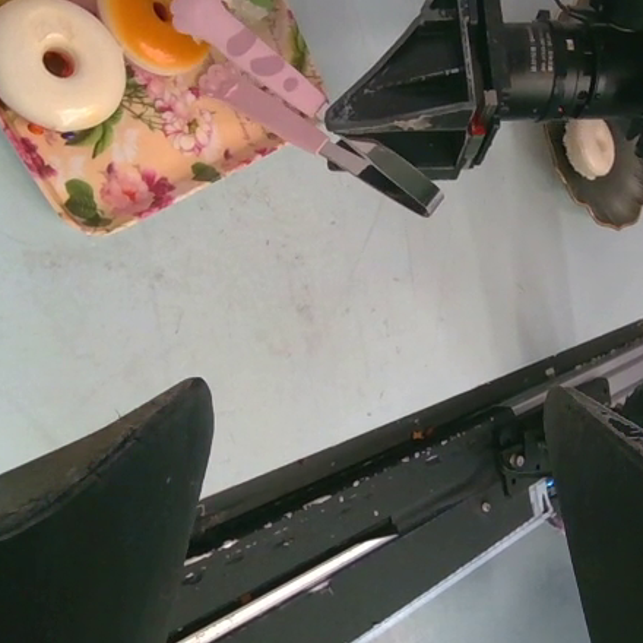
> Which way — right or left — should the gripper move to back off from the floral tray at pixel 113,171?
right
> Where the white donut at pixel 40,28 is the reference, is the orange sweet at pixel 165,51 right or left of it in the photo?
right
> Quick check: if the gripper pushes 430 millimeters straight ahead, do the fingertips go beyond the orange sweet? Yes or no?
yes
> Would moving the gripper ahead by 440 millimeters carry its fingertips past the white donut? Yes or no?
yes
